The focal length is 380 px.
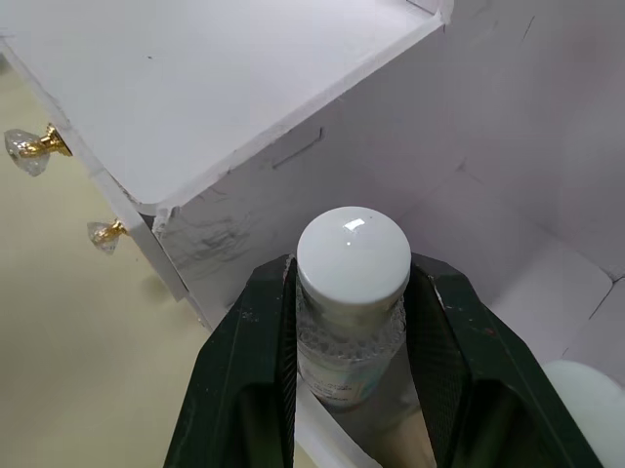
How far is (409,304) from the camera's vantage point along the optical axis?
89 millimetres

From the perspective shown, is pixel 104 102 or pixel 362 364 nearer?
pixel 362 364

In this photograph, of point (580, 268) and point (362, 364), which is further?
point (580, 268)

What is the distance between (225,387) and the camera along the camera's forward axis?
0.191 feet

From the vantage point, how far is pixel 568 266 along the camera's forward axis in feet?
0.662

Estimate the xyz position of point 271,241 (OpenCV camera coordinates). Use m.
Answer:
(-0.013, 0.004, 0.121)

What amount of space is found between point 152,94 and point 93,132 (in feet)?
0.067

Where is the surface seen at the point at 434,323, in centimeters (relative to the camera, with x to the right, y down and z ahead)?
(2.3, 1.8, 7.1)

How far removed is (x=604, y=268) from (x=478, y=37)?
0.144 meters

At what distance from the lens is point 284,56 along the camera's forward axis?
0.122 metres

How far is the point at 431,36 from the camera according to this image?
113 mm

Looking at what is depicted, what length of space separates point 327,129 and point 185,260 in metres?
0.052

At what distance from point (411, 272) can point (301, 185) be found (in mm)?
43

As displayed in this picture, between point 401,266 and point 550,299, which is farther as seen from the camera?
point 550,299

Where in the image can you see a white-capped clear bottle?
(352, 292)

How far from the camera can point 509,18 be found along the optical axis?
0.137m

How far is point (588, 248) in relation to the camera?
7.89 inches

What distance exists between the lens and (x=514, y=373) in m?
0.059
